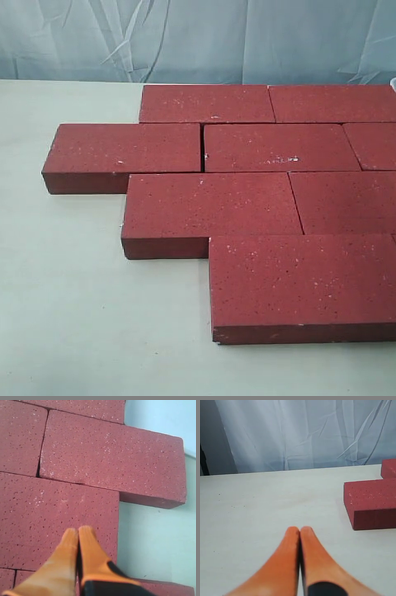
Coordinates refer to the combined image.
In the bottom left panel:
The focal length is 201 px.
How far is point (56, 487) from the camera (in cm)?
28.6
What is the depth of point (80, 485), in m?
0.294
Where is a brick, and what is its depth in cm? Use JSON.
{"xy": [32, 518], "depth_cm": 26.8}
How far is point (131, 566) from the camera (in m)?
0.324
